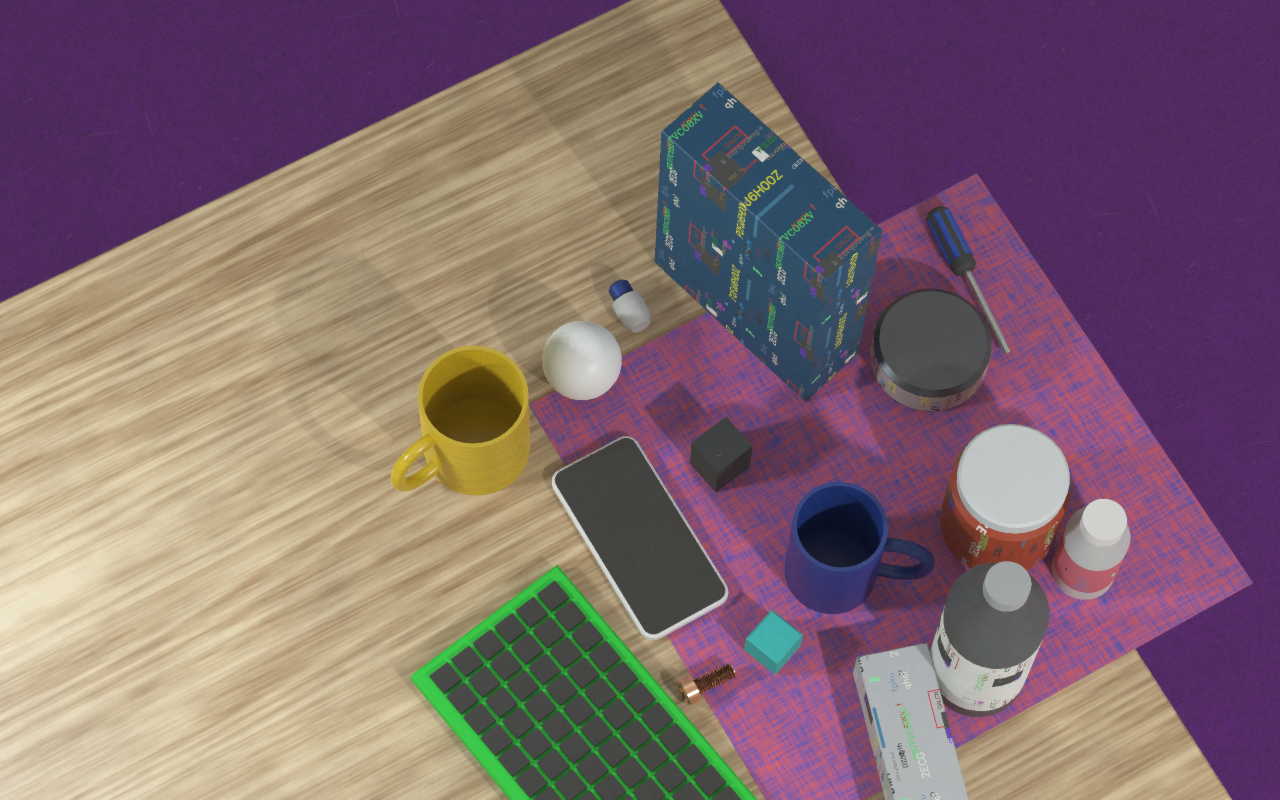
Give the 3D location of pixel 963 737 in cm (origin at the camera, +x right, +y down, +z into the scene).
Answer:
(22.4, 23.4, 225.6)

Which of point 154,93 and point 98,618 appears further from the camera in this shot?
point 154,93

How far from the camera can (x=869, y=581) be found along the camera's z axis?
2.255 metres

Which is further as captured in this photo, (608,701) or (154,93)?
(154,93)

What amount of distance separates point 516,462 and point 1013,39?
1.265 meters

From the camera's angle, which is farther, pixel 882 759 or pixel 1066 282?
pixel 1066 282

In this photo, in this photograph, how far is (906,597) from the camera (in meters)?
2.295

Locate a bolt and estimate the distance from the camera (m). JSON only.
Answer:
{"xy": [704, 683], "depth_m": 2.253}

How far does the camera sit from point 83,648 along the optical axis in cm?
227.0

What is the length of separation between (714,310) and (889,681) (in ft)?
1.023

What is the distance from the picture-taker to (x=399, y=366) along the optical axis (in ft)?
7.729

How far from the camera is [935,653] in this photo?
2224mm

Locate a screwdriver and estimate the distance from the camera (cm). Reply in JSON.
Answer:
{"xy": [961, 261], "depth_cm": 237.4}

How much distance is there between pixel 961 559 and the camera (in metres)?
2.294

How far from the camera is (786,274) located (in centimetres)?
220.2

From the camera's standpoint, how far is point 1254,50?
3391 millimetres

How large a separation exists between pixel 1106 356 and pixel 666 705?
1.132 m

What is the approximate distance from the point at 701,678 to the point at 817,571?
0.116 m

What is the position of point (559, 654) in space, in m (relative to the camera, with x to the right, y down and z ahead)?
(-0.056, 0.176, 2.257)
